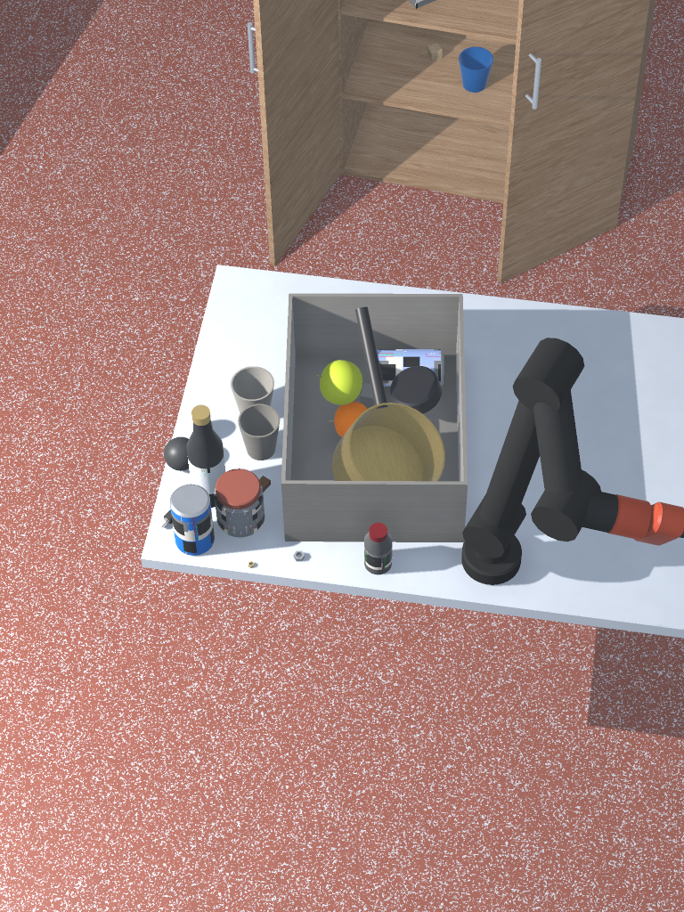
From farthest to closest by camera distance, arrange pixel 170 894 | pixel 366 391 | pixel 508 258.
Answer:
1. pixel 508 258
2. pixel 170 894
3. pixel 366 391

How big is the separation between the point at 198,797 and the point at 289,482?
3.271 feet

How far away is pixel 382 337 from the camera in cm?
353.3

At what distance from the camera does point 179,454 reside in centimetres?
339.6

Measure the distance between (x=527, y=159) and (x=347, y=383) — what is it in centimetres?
122.3

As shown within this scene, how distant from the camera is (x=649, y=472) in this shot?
3426 millimetres

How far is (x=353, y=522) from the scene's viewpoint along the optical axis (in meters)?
3.303

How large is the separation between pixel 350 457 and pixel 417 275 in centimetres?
153.6

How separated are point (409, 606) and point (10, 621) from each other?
840mm

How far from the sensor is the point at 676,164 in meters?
4.942

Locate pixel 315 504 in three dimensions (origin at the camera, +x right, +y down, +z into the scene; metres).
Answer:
(-0.043, 0.079, 3.262)

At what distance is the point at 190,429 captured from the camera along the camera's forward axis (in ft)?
11.341

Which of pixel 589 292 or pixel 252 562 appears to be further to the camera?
pixel 589 292

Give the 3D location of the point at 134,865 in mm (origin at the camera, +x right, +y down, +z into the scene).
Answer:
(-402, 794, 3877)

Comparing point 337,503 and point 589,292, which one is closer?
point 337,503

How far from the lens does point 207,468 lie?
3300mm

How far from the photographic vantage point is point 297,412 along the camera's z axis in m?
3.506
